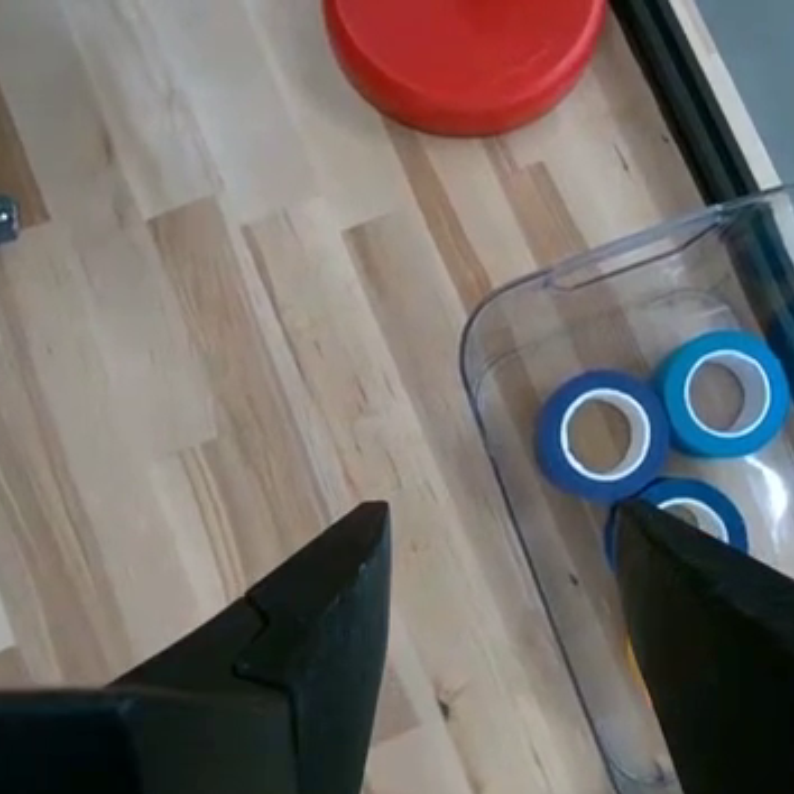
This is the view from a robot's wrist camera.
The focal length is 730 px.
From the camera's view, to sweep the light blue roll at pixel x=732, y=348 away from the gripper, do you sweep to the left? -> no
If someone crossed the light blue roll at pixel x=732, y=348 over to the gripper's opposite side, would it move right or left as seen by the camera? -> left
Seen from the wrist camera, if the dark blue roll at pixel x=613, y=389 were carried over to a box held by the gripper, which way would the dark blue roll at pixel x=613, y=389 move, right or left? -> left
